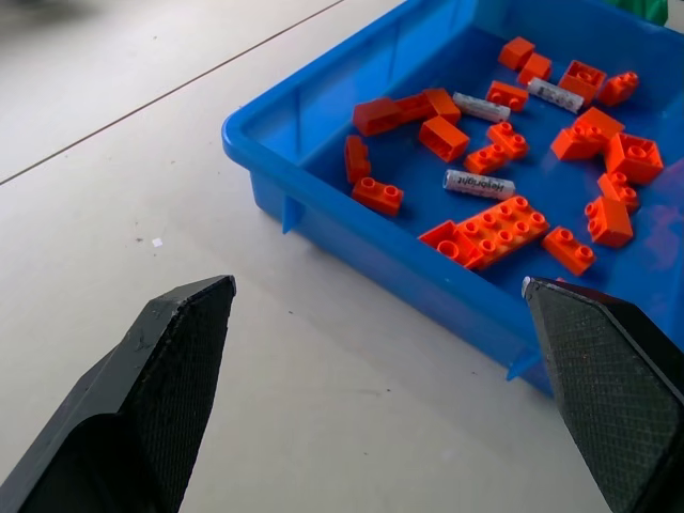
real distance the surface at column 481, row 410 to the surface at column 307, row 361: 83 mm
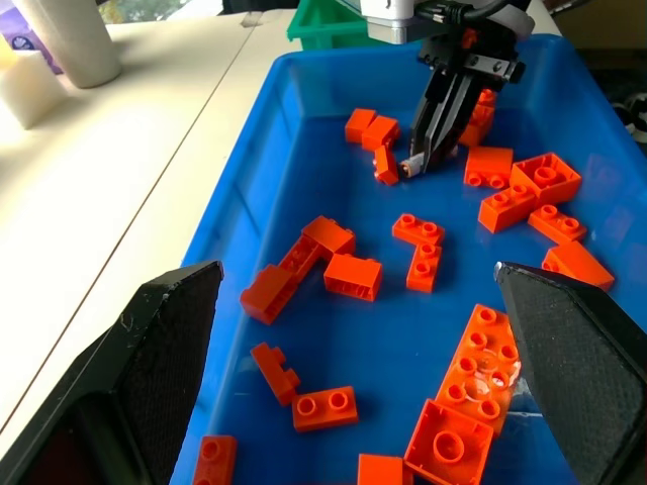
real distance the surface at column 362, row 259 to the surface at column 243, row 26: 446 mm
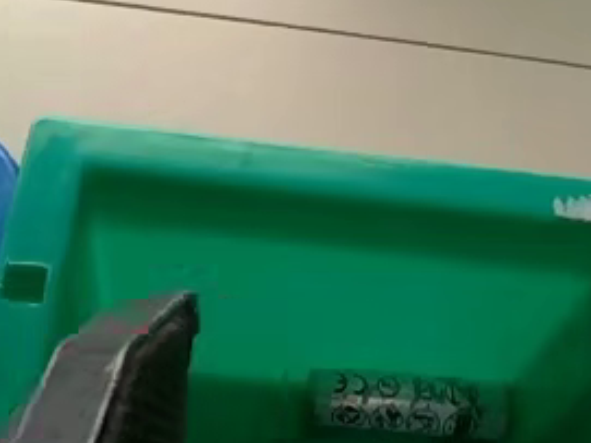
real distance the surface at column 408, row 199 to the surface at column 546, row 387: 71 mm
